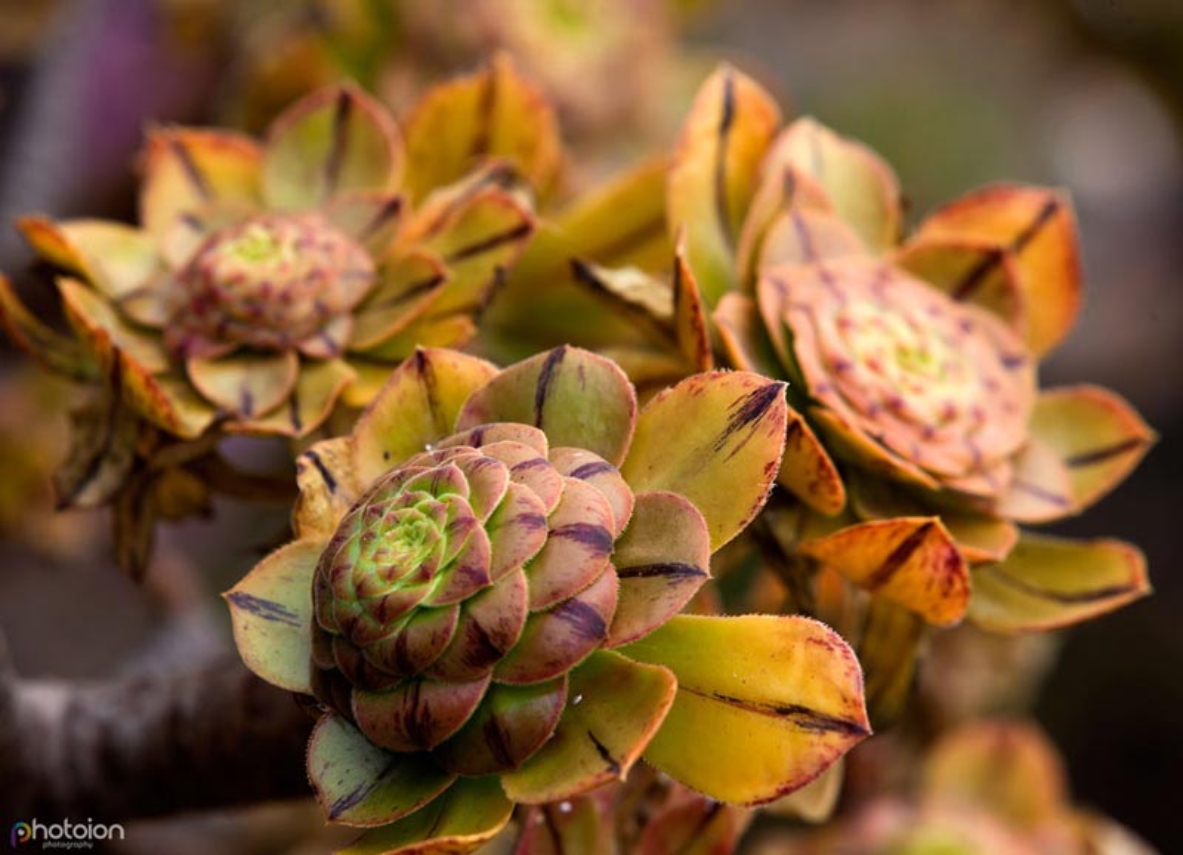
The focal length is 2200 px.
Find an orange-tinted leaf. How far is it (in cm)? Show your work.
Pixel: (719, 175)
Edges: (707, 302), (737, 71)
Apparent size = √((737 - 707)² + (302 - 71)²) = 233 px
Real size ≈ 3.2 cm
Depth = focal length · real size / apparent size = 2200 · 3.2 / 233 = 30.2 cm
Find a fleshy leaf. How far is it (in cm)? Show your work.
Pixel: (754, 704)
Edges: (621, 651), (864, 710)
Apparent size = √((864 - 621)² + (710 - 651)²) = 250 px
Real size ≈ 2.8 cm
Depth = focal length · real size / apparent size = 2200 · 2.8 / 250 = 24.6 cm
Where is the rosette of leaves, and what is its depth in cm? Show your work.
Pixel: (905, 374)
Edges: (719, 73), (1065, 623)
Apparent size = √((1065 - 719)² + (623 - 73)²) = 650 px
Real size ≈ 8.6 cm
Depth = focal length · real size / apparent size = 2200 · 8.6 / 650 = 29.1 cm
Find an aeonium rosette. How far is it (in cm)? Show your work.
Pixel: (537, 601)
Edges: (231, 601), (825, 627)
Apparent size = √((825 - 231)² + (627 - 601)²) = 595 px
Real size ≈ 6.6 cm
Depth = focal length · real size / apparent size = 2200 · 6.6 / 595 = 24.4 cm
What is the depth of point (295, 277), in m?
0.292
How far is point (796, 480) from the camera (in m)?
0.274
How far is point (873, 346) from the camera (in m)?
0.284
